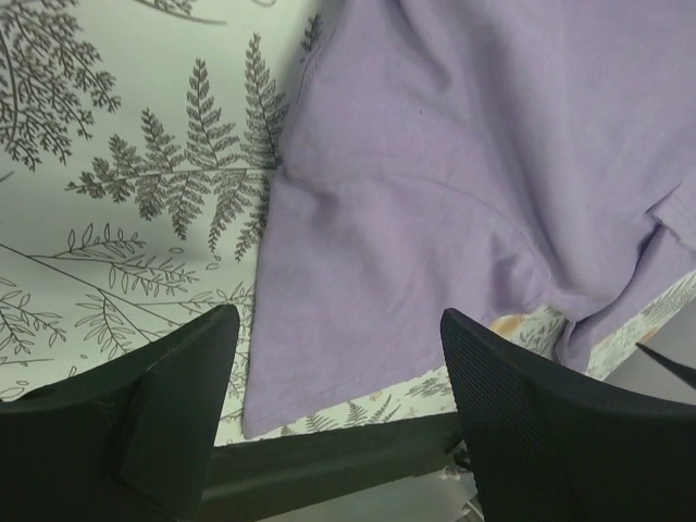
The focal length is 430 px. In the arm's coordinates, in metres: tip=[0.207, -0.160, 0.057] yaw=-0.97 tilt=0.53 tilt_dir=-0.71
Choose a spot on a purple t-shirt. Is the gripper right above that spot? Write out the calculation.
Purple t-shirt: at (489, 157)
Going straight down, the gripper lands at: (283, 243)
Error right in the picture ~ 0.108 m
Error up in the picture ~ 0.013 m
Picture right, in the arm's axes = (cos(yaw), sin(yaw)) = (cos(-0.97), sin(-0.97)) = (0.565, -0.825)
Picture up, in the arm's axes = (-sin(yaw), cos(yaw)) = (0.825, 0.565)
Move = error right * picture right + error up * picture up = 0.108 * (0.565, -0.825) + 0.013 * (0.825, 0.565) = (0.072, -0.082) m
Goal = tip + move = (0.207, -0.160) + (0.072, -0.082) = (0.279, -0.242) m
Distance to move = sqrt(0.072**2 + (-0.082)**2) = 0.109 m
Lined up (within 0.02 m)? 0.109 >= 0.02, so no
